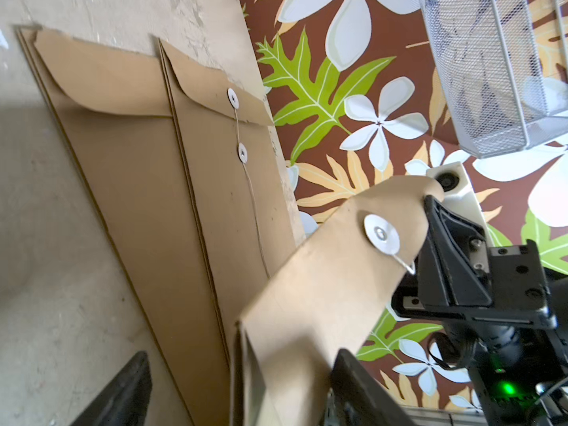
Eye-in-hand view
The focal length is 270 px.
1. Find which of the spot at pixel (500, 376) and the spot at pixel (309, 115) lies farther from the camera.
the spot at pixel (309, 115)
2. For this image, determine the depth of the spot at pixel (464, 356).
26.3 cm
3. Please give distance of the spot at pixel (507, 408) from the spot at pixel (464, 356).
5.6 cm
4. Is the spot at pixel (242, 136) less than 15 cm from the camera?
no
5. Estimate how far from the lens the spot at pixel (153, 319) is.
16.5 cm
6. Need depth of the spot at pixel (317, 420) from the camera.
9.4 cm
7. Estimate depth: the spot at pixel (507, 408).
26.7 cm
